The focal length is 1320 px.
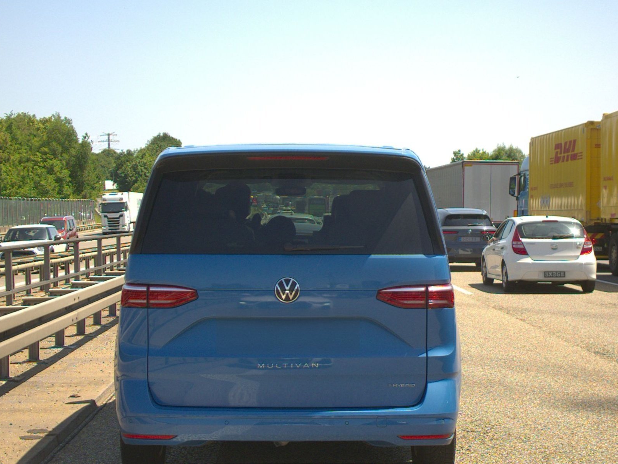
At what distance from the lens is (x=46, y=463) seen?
7.73 m

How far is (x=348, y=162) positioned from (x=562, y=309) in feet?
48.3

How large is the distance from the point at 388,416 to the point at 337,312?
0.59m

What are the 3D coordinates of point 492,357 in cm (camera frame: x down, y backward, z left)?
(131, -1386, -192)

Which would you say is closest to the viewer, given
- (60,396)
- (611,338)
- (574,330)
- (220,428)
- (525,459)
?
(220,428)

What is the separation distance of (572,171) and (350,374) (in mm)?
32116

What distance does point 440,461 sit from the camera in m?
6.79

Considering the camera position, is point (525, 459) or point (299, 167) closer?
point (299, 167)

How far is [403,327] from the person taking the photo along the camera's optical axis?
267 inches

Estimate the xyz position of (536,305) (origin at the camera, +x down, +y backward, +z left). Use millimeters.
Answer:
(1203, -21915, -3770)

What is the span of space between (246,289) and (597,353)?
8531 millimetres

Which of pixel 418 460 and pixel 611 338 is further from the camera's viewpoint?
pixel 611 338

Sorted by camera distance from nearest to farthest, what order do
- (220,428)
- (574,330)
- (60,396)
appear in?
1. (220,428)
2. (60,396)
3. (574,330)

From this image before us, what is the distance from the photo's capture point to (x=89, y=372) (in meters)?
11.8

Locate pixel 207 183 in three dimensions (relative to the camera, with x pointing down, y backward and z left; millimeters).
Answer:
(-251, -6890, 526)

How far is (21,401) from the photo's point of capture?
32.9 ft

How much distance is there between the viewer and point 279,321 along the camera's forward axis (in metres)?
6.80

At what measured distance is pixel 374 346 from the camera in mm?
6825

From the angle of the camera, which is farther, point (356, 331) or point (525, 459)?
point (525, 459)

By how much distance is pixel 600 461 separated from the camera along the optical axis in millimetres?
8086

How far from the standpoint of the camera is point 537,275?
25048 millimetres

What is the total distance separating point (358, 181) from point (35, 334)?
14.1 feet

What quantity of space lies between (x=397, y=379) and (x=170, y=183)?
156 centimetres
